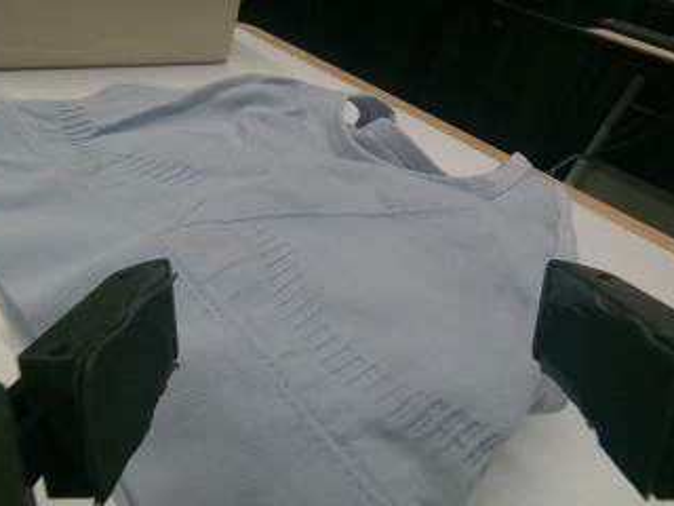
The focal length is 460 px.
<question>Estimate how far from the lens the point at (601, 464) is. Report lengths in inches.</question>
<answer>Estimated at 7.4 in.</answer>
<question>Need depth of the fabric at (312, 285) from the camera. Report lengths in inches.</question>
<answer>It's about 7.2 in away.</answer>
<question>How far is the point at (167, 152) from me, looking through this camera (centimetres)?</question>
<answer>I'd estimate 24.2 cm.</answer>
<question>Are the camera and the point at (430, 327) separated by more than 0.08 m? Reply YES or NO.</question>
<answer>YES</answer>
